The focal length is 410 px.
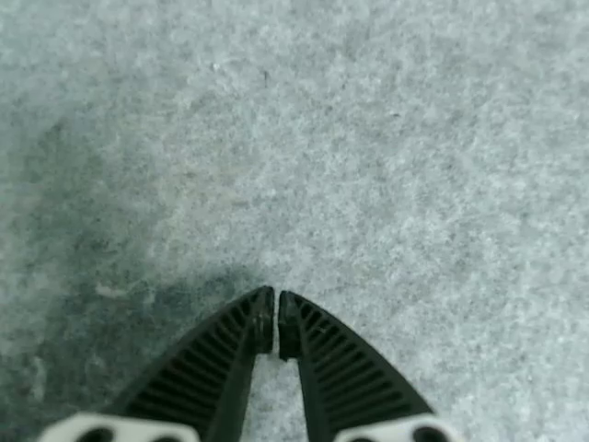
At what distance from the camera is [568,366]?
0.13 metres

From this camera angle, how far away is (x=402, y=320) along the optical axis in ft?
0.44

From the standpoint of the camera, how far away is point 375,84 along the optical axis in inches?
6.24

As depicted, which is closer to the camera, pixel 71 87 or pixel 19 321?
pixel 19 321

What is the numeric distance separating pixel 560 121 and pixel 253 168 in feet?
0.38

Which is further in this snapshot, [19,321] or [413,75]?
[413,75]

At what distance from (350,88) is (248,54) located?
42mm

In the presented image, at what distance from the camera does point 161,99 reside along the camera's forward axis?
15.6 cm

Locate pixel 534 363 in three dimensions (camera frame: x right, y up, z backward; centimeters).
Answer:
(7.0, -4.4, -12.8)

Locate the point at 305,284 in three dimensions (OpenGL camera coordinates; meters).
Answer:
(0.000, -0.021, -0.139)

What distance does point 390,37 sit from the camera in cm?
16.3

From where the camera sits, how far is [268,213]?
145 millimetres

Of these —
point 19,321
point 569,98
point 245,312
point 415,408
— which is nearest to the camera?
point 415,408

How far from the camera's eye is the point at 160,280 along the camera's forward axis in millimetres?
139

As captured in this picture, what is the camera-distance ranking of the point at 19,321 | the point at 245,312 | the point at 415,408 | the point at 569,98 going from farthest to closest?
the point at 569,98
the point at 19,321
the point at 245,312
the point at 415,408

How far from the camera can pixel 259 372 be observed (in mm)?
130

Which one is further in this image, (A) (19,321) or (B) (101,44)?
(B) (101,44)

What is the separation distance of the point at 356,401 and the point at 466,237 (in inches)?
3.09

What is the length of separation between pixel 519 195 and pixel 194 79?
12.6 centimetres

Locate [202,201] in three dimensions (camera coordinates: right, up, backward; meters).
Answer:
(-0.037, 0.007, -0.147)

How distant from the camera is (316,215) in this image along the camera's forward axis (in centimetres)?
14.5

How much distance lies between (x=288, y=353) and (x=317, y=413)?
2.8 centimetres

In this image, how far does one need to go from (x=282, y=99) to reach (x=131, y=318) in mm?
93
